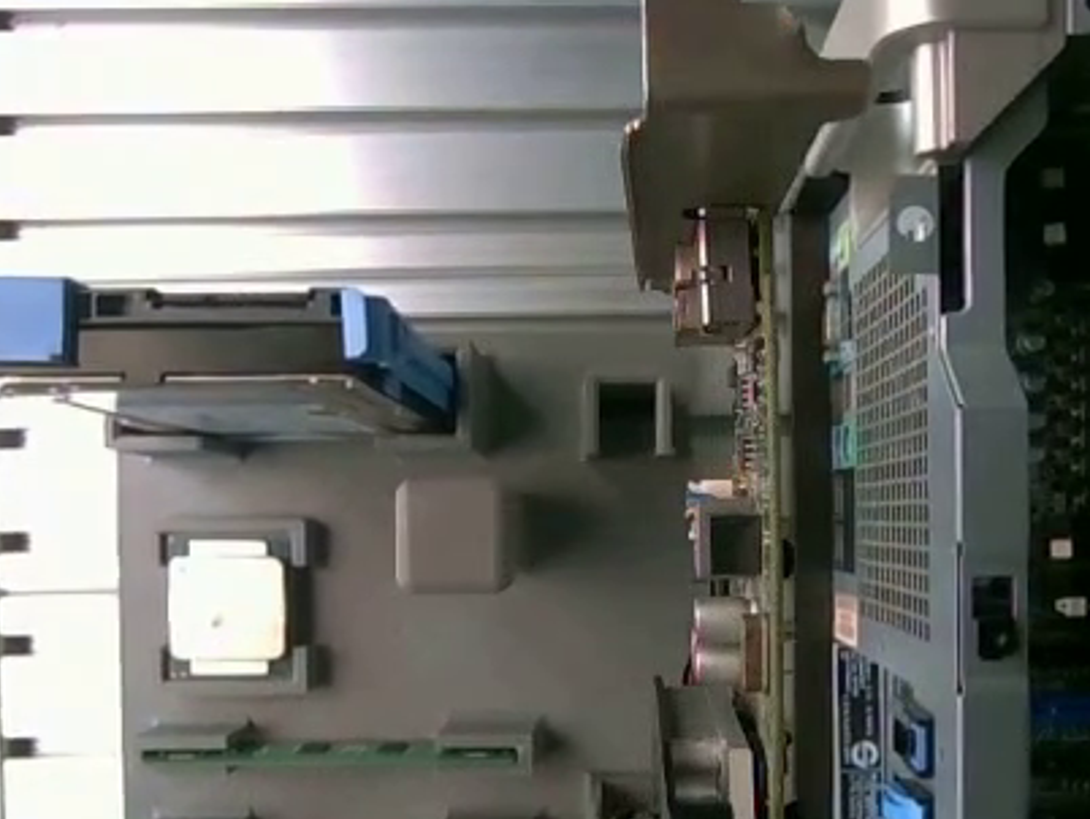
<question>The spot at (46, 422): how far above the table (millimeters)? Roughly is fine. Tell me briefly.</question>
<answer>Its height is 0 mm.</answer>
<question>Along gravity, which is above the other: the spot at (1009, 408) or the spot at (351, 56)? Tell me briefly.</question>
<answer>The spot at (1009, 408) is higher.</answer>
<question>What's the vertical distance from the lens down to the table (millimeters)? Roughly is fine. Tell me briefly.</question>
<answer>It's 415 mm up.</answer>
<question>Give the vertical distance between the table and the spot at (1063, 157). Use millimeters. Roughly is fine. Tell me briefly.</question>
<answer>It's 26 mm up.</answer>
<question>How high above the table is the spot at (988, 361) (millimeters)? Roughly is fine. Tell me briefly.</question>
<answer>Its height is 154 mm.</answer>
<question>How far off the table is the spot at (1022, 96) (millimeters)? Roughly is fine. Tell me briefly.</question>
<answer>It's 153 mm up.</answer>
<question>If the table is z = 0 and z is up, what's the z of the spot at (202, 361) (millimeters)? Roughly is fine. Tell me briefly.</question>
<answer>It's 155 mm up.</answer>
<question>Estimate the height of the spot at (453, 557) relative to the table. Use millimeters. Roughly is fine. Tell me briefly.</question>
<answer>Its height is 144 mm.</answer>
